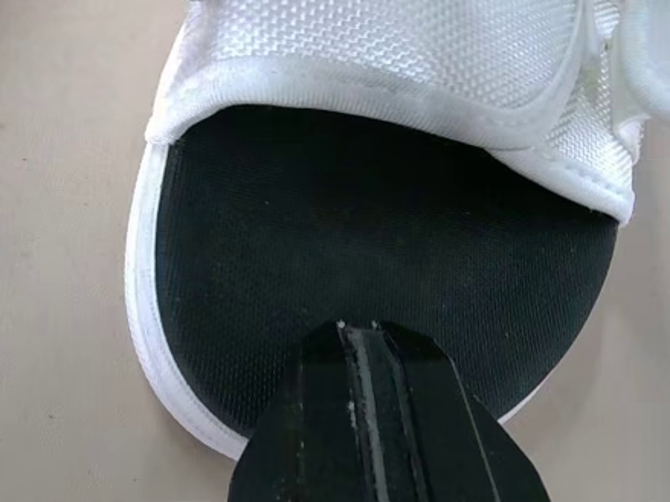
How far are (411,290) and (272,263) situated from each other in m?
0.027

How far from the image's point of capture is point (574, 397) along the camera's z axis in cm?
14.3

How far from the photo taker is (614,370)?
15.2cm

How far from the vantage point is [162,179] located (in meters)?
0.092

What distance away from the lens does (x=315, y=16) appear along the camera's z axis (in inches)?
3.47

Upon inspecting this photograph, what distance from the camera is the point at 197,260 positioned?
92 millimetres

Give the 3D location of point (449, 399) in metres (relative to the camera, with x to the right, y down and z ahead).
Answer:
(0.013, 0.017, 0.068)

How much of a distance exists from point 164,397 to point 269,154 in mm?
43

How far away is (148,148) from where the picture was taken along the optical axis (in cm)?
9.4

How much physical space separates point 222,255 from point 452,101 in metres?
0.044

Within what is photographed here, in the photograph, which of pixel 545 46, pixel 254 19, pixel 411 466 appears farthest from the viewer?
pixel 545 46

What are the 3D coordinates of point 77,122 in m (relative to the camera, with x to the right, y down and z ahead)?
(-0.052, -0.026, 0.118)

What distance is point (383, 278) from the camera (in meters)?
0.106

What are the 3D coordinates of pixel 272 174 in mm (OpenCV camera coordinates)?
(-11, -13, 101)

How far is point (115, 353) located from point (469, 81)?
0.076 metres

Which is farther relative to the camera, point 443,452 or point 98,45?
point 98,45

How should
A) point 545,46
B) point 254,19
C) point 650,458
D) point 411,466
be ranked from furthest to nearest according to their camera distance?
point 650,458, point 545,46, point 254,19, point 411,466

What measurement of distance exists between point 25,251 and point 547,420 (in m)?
0.117

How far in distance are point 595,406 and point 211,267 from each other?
104 mm

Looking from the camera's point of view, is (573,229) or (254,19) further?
(573,229)

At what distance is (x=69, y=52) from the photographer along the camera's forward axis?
0.123 metres

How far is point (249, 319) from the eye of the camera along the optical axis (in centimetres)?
9.3
